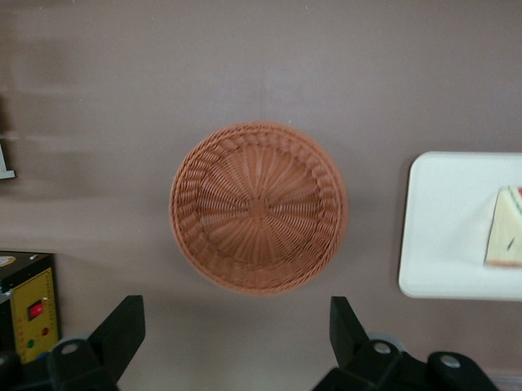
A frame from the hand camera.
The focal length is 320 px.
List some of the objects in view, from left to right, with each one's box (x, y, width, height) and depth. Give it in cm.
black and yellow box: [0, 251, 60, 112], 54.7 cm
brown wicker basket: [170, 122, 178, 173], 56.0 cm
white rectangular tray: [399, 152, 123, 149], 55.0 cm
cake slice: [485, 187, 37, 80], 55.8 cm

